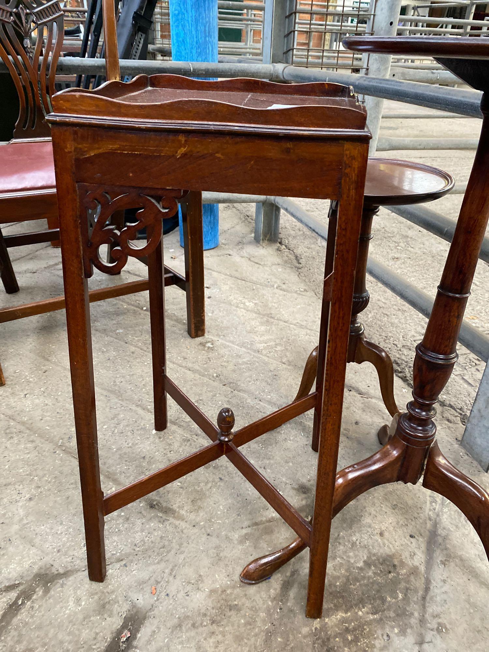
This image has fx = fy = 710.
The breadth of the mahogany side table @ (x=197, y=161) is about 29.4 centimeters.
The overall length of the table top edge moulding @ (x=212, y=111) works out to 30.9 centimeters.
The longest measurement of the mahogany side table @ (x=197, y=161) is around 54.4 centimeters.
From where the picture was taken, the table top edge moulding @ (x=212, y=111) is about 70.1 centimeters away.
